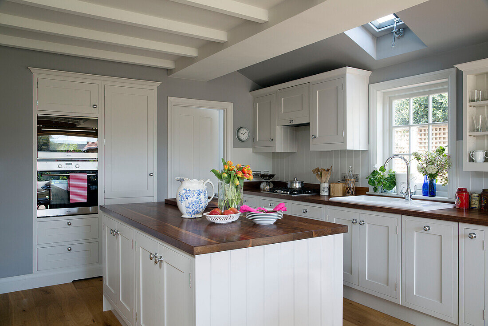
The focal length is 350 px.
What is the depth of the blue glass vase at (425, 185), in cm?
343.4
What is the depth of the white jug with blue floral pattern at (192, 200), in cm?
244.3
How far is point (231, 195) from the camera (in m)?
2.377
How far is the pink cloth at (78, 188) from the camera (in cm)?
405.1
